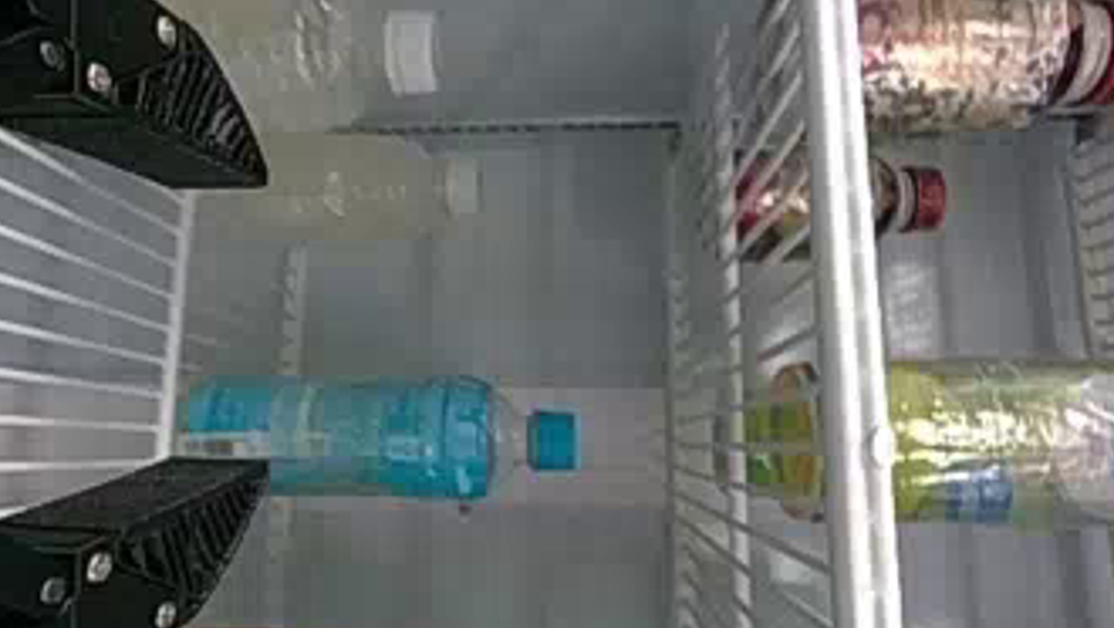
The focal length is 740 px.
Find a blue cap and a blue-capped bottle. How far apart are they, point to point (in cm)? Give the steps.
Blue cap: at (551, 423), depth ≈ 37.2 cm
Blue-capped bottle: at (376, 437), depth ≈ 35.9 cm
Offset in the image plane ≈ 8.7 cm
Depth offset = 37.2 - 35.9 = 1.3 cm
Total distance = sqrt(offset in the image plane^2 + depth offset^2) = sqrt(8.7^2 + 1.3^2) = 8.8 cm
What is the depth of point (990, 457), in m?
0.229
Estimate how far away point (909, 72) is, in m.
0.252
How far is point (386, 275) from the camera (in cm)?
56.5
